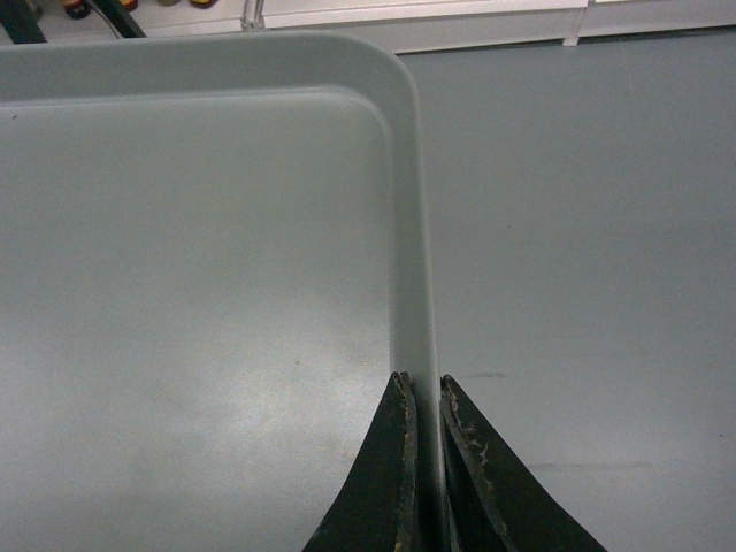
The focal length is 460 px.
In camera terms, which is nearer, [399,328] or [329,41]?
[399,328]

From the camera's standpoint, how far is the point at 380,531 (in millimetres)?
61

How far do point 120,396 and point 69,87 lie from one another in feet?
0.331

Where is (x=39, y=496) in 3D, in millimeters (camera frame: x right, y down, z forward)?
(-73, 46, 100)

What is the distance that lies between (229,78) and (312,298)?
0.073 m

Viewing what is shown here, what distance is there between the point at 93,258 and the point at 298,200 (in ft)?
0.192

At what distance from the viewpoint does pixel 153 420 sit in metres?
0.106

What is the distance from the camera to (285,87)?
13.5 cm

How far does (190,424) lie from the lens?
0.105m

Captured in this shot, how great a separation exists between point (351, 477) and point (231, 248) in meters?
0.078

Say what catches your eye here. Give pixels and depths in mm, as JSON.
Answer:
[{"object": "tray", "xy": [197, 288], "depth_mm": 121}]

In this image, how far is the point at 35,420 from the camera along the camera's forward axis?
0.106 m

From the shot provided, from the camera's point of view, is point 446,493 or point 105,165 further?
point 105,165

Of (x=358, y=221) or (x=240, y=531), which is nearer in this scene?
(x=240, y=531)

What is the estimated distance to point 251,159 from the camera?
0.459 ft

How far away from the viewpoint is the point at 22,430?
10.5cm

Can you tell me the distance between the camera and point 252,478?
100 millimetres

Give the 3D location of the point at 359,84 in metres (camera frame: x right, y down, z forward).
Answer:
(-0.004, -0.058, 0.131)
